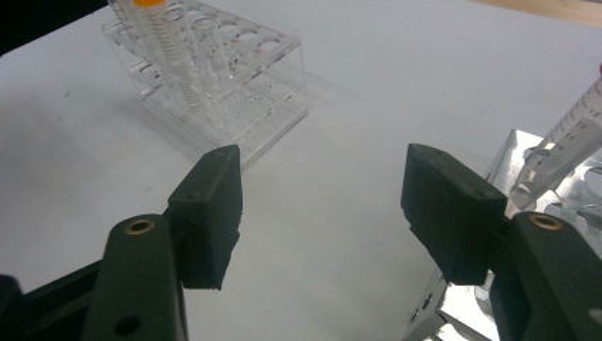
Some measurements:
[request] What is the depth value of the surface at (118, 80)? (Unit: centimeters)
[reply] about 33.2 cm
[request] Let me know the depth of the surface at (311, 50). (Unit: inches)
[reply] about 13.1 in
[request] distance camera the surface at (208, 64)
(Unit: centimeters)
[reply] about 20.8 cm
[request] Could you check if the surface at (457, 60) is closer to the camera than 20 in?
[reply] yes
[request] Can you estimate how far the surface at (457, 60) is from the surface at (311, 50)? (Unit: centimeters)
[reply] about 14.7 cm
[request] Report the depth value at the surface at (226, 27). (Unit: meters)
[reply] about 0.246 m
